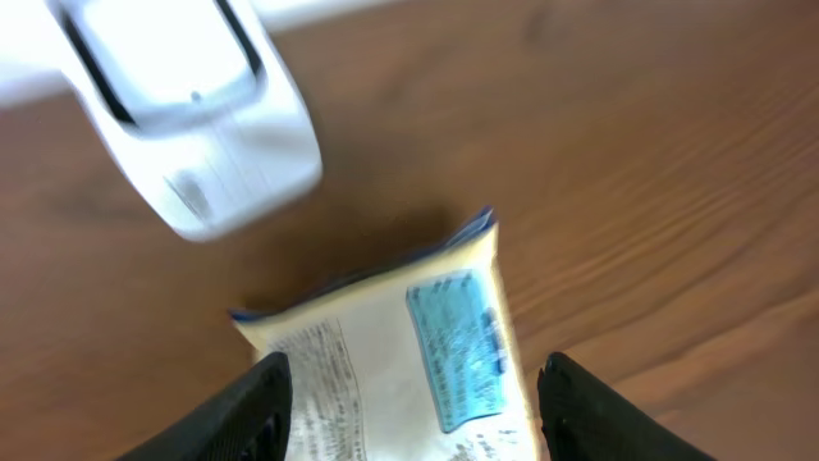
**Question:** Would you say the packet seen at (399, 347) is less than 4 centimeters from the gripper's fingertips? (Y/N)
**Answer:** N

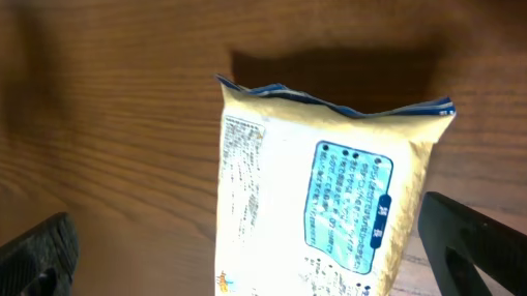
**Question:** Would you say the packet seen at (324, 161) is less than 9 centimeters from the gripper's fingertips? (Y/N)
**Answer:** Y

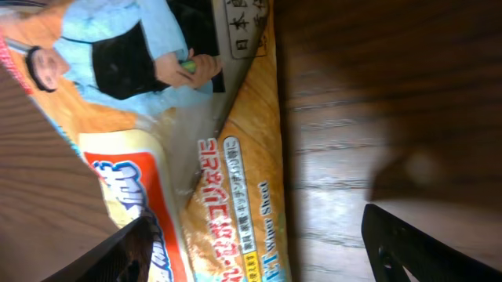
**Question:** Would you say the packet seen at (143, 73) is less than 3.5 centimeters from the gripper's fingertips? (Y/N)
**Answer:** N

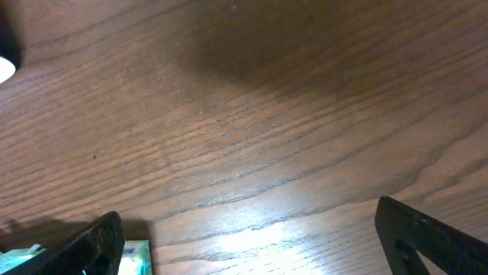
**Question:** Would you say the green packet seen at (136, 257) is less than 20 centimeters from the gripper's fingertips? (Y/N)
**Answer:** Y

